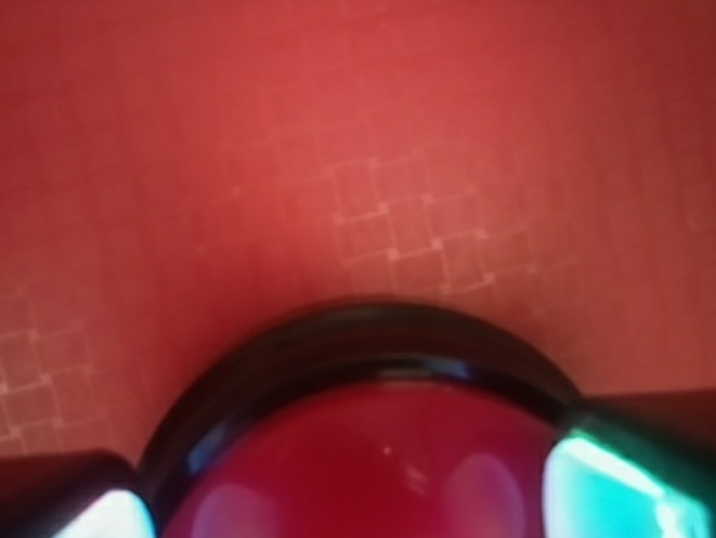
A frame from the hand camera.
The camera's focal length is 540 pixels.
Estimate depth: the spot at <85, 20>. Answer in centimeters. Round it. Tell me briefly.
9 cm or so.
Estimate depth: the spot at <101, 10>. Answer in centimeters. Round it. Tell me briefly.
9 cm or so.
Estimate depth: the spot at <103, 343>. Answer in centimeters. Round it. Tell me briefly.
10 cm or so.
